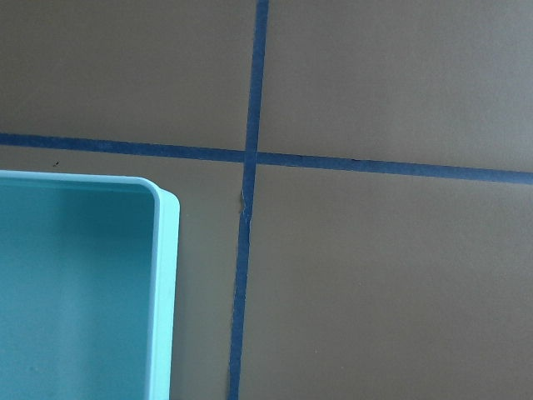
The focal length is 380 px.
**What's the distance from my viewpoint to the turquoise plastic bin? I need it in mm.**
317 mm

